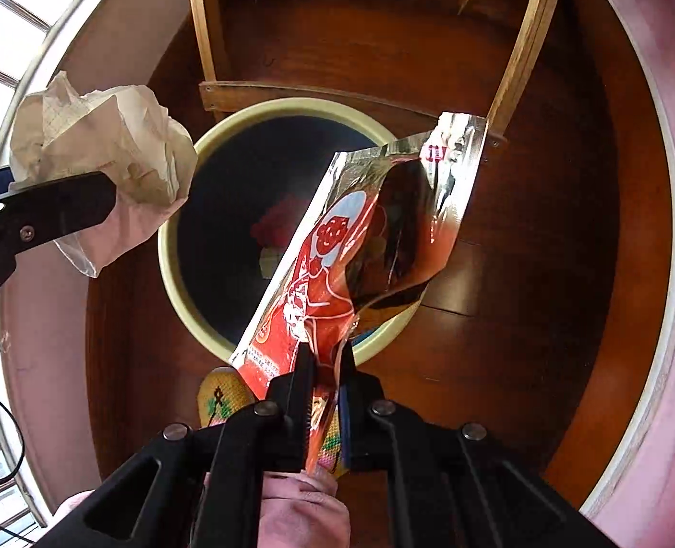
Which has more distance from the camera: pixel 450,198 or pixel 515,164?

pixel 515,164

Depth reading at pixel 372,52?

approx. 49.1 cm

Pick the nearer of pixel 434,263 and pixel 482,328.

pixel 434,263

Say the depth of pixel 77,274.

approx. 39.9 cm

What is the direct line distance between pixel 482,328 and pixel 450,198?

approx. 45.4 cm

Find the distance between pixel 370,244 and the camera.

approx. 10.5 cm

